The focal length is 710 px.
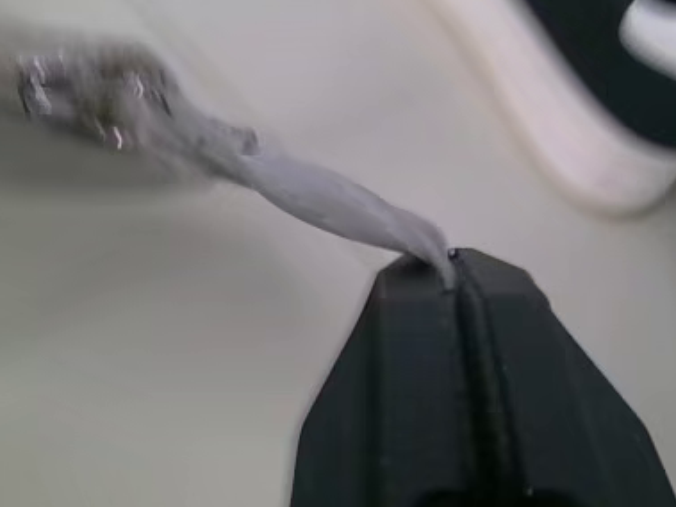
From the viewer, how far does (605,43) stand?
28.6 cm

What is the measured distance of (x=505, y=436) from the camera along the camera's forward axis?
0.06 meters

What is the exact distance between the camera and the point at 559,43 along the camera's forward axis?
0.30 meters

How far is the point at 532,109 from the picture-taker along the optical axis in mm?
317

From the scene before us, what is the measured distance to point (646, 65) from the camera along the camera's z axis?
11.19 inches

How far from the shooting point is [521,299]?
0.08 m
